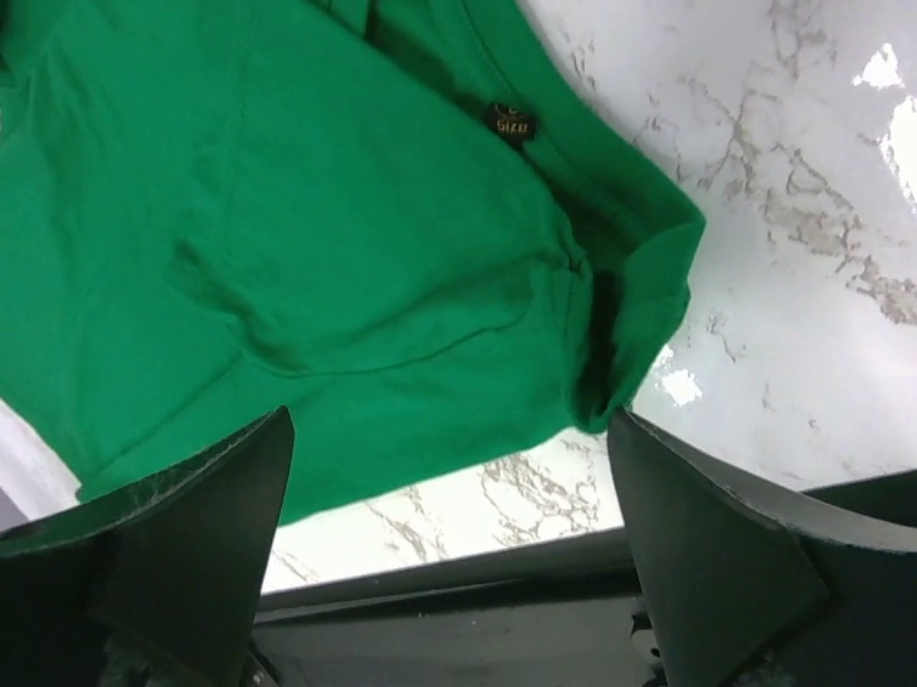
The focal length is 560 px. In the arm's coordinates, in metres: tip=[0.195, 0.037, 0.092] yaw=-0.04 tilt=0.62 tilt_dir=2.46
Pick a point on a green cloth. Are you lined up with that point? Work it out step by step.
Green cloth: at (265, 206)
Where the gripper would land if lowered vertically: (546, 318)
Error right in the image ≈ -0.139 m
Error up in the image ≈ 0.021 m
Image right, in the arm's axes = (cos(yaw), sin(yaw)) = (cos(-0.04), sin(-0.04)) = (0.999, -0.040)
Image up, in the arm's axes = (-sin(yaw), cos(yaw)) = (0.040, 0.999)
Move = error right · image right + error up · image up = -0.139 · (0.999, -0.040) + 0.021 · (0.040, 0.999) = (-0.138, 0.027) m
Target = tip + move = (0.195, 0.037) + (-0.138, 0.027) = (0.057, 0.064) m
Distance to move = √((-0.138)² + 0.027²) = 0.141 m
Lined up (within 0.02 m)? 0.141 ≥ 0.02, so no
